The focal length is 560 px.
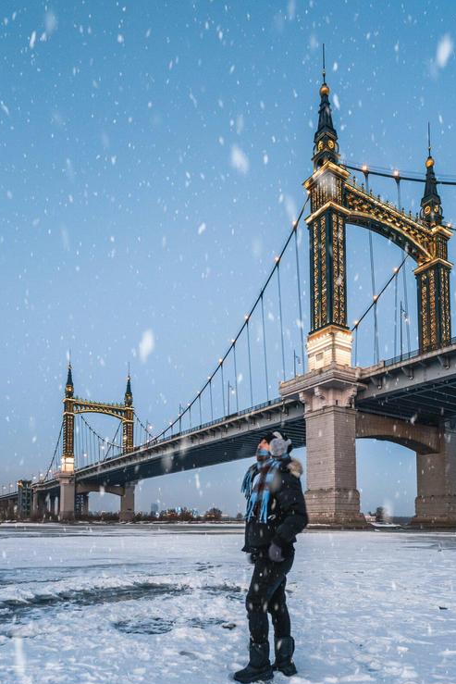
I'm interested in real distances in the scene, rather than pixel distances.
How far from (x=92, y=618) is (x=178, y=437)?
52.7 m

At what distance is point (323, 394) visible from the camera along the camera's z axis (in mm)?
34736

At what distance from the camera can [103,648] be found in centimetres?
390

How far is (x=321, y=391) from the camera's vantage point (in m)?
34.8

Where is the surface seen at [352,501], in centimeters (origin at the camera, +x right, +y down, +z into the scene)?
(751, 961, 3272)

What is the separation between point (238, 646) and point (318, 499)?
30069 mm

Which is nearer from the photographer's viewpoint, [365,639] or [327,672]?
[327,672]

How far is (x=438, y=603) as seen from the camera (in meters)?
5.57

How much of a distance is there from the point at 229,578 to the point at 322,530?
22.7 meters

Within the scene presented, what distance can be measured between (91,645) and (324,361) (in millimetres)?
32456

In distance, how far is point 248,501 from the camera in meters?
3.66

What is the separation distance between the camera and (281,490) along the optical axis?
3.49 metres

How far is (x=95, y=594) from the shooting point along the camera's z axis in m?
6.40

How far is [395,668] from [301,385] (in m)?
33.4

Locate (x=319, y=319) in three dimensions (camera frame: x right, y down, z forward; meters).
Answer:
(6.06, -1.34, 36.98)

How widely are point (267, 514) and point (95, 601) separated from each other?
344cm

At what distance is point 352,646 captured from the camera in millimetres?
3863

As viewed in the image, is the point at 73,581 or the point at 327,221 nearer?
the point at 73,581

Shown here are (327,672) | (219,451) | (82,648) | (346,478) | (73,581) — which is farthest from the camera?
(219,451)

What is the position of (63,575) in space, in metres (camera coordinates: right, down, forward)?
(-2.44, 3.48, 8.18)

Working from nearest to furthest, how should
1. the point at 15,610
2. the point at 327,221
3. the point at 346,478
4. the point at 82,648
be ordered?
1. the point at 82,648
2. the point at 15,610
3. the point at 346,478
4. the point at 327,221

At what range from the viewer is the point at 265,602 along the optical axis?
3.38m

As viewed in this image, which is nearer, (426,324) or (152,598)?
(152,598)
